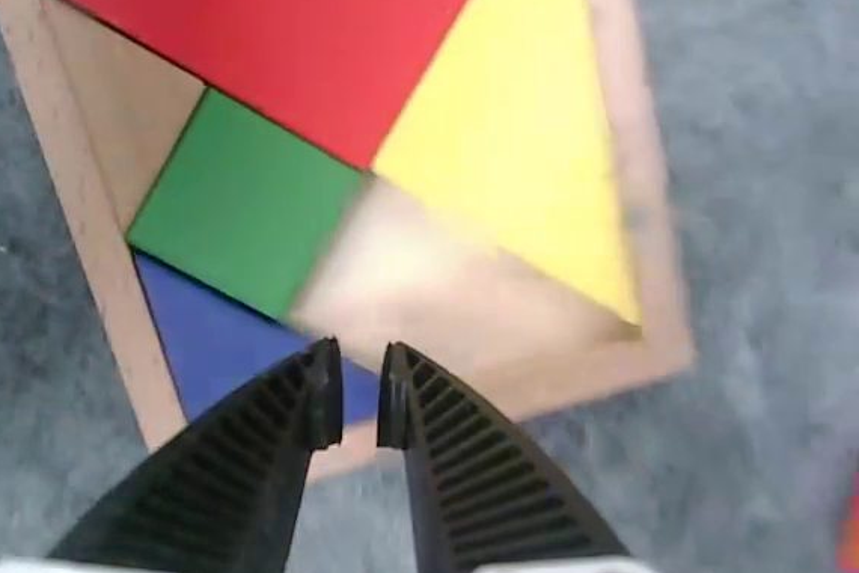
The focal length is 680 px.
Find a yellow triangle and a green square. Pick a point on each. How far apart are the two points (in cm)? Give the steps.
Yellow triangle: at (513, 119), depth ≈ 14.0 cm
Green square: at (243, 202), depth ≈ 13.7 cm
Offset in the image plane ≈ 5.8 cm
Depth offset = 14.0 − 13.7 = 0.3 cm
Total distance = √(offset in the image plane² + depth offset²) = √(5.8² + 0.3²) = 5.8 cm
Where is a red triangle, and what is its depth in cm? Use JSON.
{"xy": [303, 15], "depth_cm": 13.2}
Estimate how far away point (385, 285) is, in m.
0.151
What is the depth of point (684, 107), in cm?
15.2
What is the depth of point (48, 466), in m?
0.154
